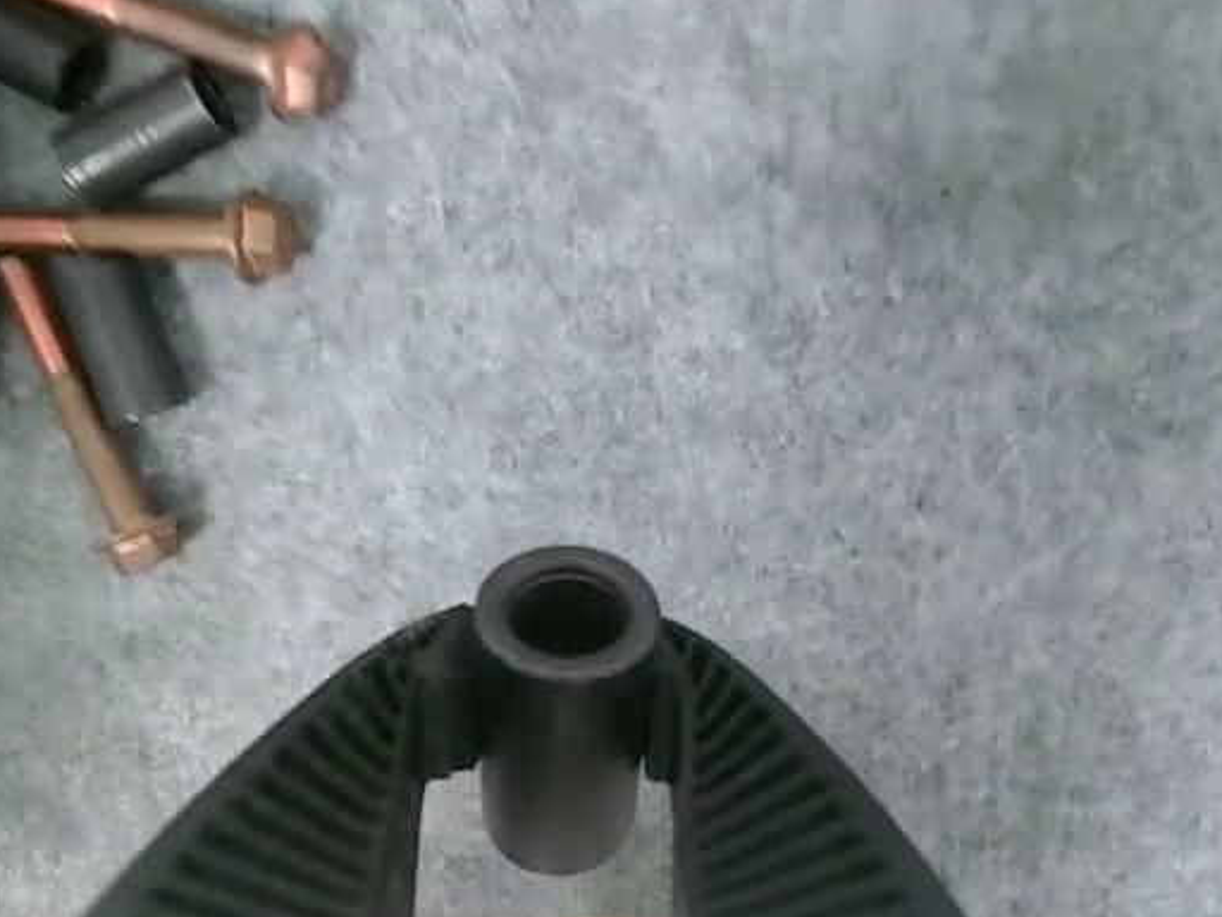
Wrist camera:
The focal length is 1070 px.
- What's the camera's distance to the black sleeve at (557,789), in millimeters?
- ~124 mm
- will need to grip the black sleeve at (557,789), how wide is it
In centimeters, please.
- ~1.8 cm
